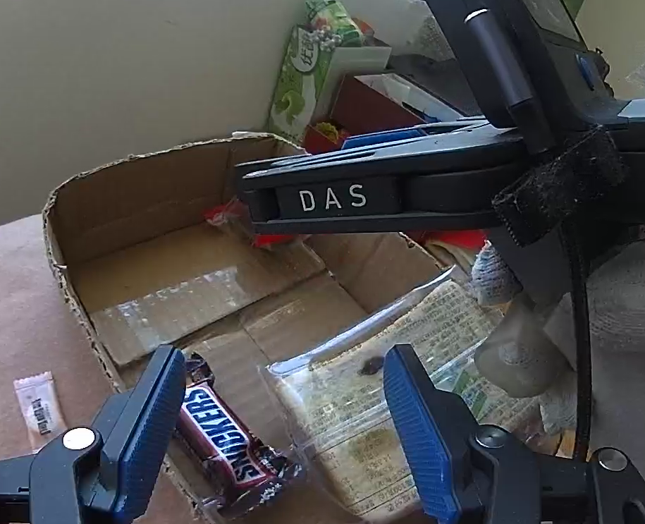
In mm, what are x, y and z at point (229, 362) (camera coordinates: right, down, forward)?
(-50, 55, 229)

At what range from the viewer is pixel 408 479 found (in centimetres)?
16.5

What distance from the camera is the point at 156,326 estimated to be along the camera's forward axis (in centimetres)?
22.4

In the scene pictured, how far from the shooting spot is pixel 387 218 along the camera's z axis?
10.9 centimetres

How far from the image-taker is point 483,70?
91 mm

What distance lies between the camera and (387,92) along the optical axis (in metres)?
0.847

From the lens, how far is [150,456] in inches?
3.17

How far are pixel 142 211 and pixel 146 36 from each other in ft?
1.585

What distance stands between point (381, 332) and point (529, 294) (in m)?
0.098

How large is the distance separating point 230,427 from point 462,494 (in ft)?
0.444

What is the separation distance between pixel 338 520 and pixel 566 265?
0.150m

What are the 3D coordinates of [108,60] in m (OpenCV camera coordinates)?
(-0.327, -0.312, 0.559)

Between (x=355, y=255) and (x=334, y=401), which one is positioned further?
(x=355, y=255)

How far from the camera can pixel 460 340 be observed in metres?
0.191

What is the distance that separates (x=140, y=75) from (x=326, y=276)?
54.4cm

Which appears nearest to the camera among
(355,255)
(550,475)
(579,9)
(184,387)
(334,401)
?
(550,475)

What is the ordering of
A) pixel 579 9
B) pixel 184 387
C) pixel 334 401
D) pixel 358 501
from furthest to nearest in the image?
pixel 579 9, pixel 334 401, pixel 358 501, pixel 184 387

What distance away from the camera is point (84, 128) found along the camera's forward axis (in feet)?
1.996

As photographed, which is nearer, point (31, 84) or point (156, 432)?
point (156, 432)

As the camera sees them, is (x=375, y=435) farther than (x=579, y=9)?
No

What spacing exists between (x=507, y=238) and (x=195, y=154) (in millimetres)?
207

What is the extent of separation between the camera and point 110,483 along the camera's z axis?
65 mm

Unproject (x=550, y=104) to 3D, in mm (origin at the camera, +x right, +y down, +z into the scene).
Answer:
(51, -34, 82)
